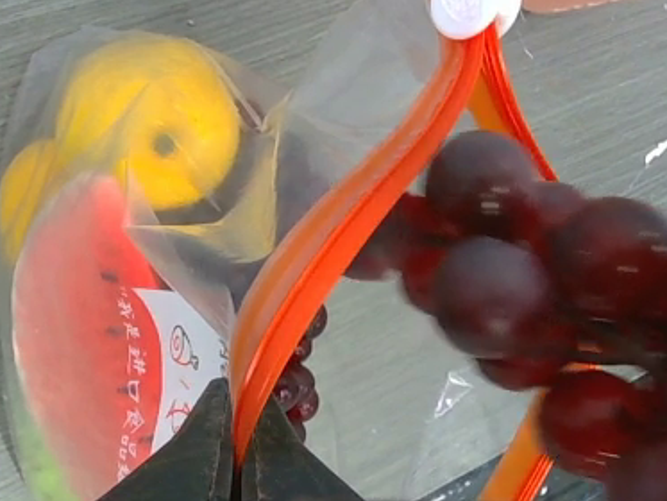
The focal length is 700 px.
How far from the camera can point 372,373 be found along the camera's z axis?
414 mm

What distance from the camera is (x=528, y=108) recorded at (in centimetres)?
45.5

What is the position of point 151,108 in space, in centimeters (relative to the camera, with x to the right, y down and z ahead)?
(-6.2, -4.8, 23.6)

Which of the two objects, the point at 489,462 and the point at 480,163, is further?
the point at 489,462

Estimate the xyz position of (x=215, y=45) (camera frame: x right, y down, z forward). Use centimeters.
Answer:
(-5.9, -10.2, 35.5)

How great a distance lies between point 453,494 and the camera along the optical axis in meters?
0.451

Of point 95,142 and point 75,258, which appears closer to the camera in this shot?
point 75,258

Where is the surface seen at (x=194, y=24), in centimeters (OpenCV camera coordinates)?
(-6.9, -11.1, 34.9)

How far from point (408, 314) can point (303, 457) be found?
328 millimetres

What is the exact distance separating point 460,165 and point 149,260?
0.341ft

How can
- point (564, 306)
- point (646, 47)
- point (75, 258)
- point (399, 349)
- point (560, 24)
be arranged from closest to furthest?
point (564, 306)
point (75, 258)
point (399, 349)
point (560, 24)
point (646, 47)

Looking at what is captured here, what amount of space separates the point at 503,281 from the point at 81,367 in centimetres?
15.5

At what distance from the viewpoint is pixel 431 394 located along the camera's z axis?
1.432 feet

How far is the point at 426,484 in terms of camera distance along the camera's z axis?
439mm

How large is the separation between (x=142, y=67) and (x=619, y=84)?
35.4 cm

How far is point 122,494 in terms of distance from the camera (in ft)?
0.271

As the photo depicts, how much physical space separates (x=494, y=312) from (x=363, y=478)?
332 mm

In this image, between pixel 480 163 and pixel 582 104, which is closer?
pixel 480 163

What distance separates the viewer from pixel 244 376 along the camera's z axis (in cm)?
10.7

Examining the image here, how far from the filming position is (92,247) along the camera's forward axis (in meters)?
0.209

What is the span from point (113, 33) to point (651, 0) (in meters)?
0.358

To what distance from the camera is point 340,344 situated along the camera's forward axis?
1.318 feet

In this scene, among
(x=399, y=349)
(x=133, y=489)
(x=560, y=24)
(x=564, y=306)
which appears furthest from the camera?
(x=560, y=24)
